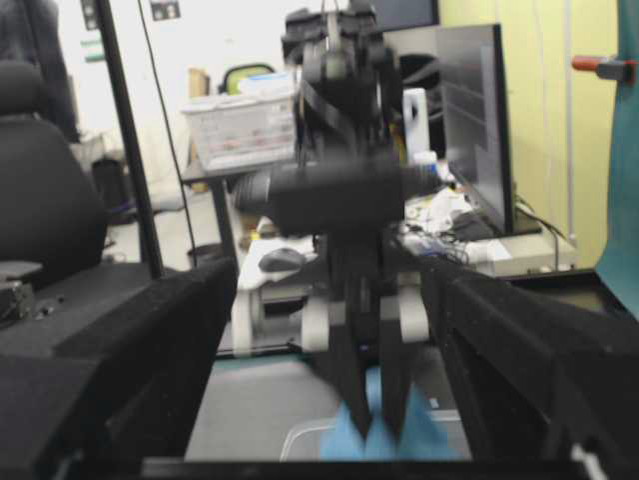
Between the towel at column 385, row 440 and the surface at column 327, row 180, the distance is 15.2 cm.
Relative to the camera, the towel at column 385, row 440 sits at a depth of 37.1 cm.
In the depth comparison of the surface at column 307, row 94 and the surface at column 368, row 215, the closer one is the surface at column 368, row 215.
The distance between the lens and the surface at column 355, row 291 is 37.1 cm.
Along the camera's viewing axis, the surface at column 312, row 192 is 33.8 cm out.
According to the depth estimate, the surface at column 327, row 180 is 33.8 cm from the camera.
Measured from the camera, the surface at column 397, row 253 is 38.0 cm away.
